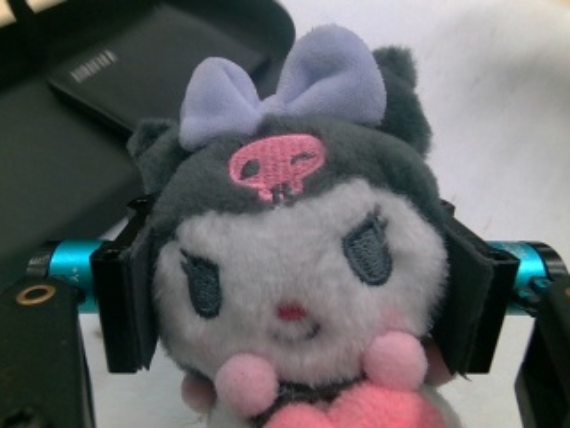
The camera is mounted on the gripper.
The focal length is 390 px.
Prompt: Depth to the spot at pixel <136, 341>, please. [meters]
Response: 0.076

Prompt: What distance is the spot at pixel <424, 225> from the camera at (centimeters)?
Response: 8.1

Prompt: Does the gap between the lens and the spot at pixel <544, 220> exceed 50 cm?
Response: no

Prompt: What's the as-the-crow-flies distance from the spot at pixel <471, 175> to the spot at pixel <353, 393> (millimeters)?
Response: 218

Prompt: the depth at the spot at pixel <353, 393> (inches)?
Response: 2.8

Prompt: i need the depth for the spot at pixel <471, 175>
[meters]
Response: 0.253

